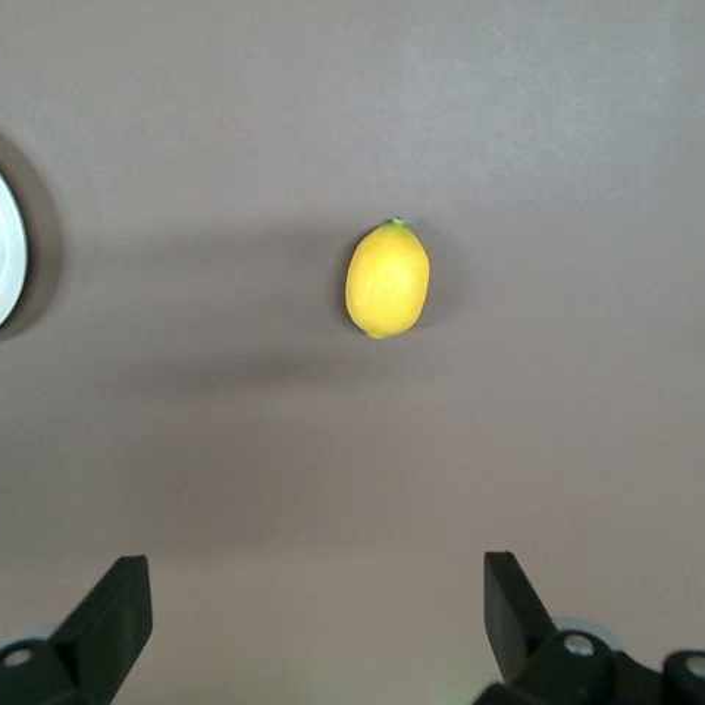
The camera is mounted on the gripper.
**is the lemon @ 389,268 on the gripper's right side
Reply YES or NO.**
YES

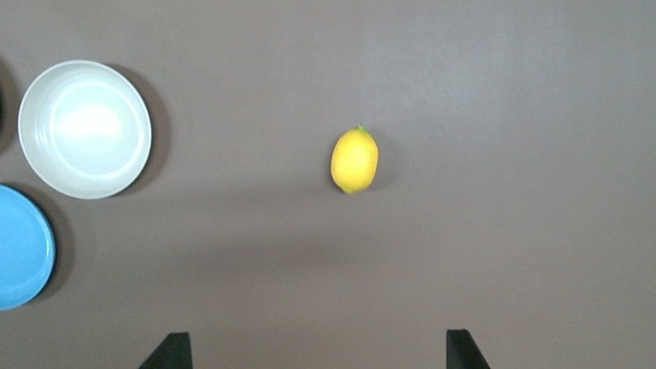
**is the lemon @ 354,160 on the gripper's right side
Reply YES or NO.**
YES

